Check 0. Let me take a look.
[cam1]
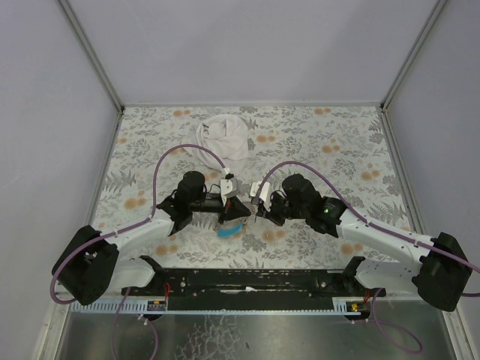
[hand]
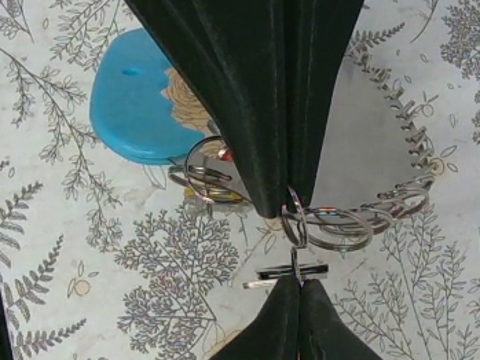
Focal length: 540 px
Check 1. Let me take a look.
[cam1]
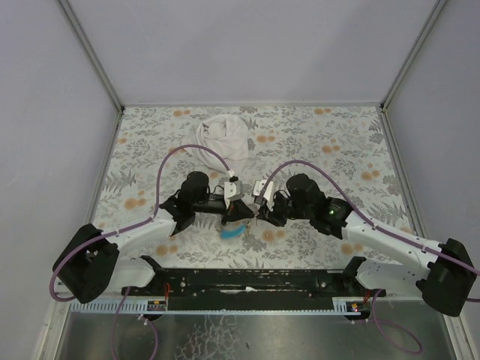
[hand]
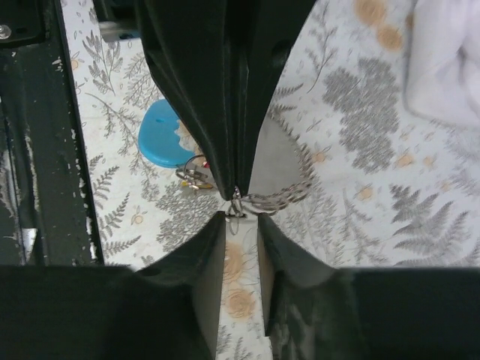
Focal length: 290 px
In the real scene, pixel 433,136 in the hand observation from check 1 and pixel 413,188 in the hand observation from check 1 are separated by 6.4 centimetres, point to point.
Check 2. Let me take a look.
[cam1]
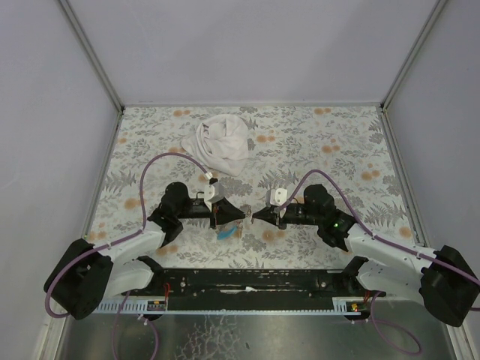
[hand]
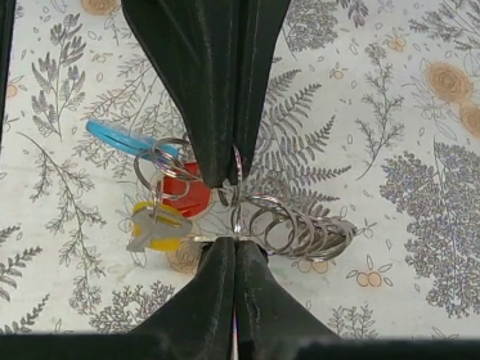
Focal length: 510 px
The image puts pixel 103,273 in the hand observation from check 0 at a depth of 27.2 centimetres.
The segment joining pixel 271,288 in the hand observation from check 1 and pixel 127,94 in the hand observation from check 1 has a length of 26.7 centimetres.
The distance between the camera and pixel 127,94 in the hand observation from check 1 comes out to 29.7 centimetres.
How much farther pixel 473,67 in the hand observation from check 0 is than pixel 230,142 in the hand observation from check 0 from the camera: 15.2 centimetres.
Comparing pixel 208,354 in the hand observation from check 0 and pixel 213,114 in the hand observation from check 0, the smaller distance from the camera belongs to pixel 213,114 in the hand observation from check 0.
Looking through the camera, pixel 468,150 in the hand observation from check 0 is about 28.2 centimetres away.
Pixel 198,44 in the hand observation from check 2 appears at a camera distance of 14.6 centimetres.
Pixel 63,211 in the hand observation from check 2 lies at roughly 30.6 centimetres from the camera.
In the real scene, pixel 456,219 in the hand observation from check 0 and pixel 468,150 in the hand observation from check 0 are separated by 3.9 centimetres, point to point.
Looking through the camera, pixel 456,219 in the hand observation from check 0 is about 27.5 centimetres away.
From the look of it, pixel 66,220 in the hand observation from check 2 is 30.3 centimetres from the camera.
